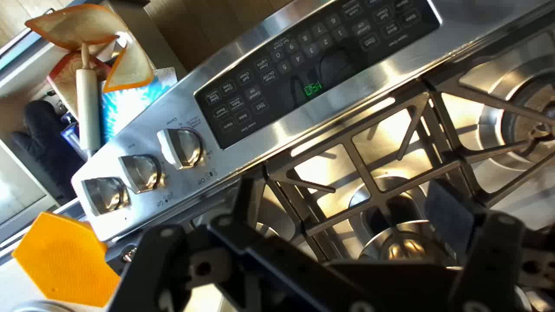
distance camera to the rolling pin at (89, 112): 104.6 centimetres.
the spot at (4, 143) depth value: 105.9 centimetres.
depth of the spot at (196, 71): 40.7 centimetres.
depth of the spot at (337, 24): 37.3 centimetres.
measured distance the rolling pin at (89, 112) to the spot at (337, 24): 96.6 centimetres.
